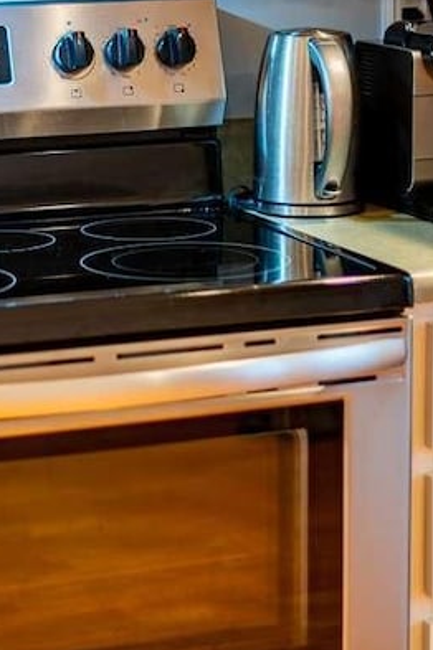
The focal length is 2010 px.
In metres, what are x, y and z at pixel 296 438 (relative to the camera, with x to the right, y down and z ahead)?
(0.09, 0.13, 2.25)

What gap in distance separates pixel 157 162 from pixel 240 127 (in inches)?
6.2

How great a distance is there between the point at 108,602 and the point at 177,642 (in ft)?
0.32

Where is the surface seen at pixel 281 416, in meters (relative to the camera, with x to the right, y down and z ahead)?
(0.07, 0.10, 2.24)

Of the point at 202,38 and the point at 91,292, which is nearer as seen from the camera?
the point at 91,292

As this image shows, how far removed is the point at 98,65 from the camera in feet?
8.60

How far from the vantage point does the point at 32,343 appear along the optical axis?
2102mm

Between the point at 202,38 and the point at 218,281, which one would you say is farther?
the point at 202,38

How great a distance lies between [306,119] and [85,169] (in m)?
0.31

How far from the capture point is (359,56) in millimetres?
2738

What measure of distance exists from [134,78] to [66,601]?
30.5 inches

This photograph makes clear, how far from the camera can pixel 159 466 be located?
2.20m

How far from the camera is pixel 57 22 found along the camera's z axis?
8.54 ft

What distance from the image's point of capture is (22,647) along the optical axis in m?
2.18

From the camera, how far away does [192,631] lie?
88.6 inches

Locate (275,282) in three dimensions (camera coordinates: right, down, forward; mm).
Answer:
(64, -46, 2207)

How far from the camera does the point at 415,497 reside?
2.38 metres

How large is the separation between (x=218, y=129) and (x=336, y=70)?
246 mm

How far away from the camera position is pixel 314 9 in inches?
112

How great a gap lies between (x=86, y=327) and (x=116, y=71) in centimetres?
61
